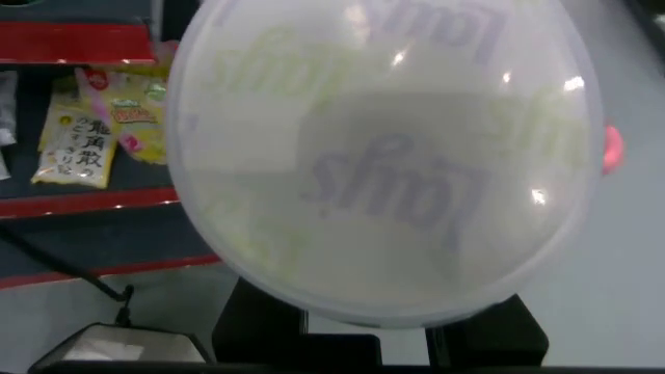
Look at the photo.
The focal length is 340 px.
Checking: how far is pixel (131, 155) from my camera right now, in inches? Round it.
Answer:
Pixel (131, 155) sits about 28in away.
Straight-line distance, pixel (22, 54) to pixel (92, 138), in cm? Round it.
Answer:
Approximately 40cm.
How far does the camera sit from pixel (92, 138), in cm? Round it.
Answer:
Its depth is about 71cm.
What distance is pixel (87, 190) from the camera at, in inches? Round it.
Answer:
Its depth is about 27in.
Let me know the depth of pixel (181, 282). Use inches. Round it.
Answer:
Around 44in.
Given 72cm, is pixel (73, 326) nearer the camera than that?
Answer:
no
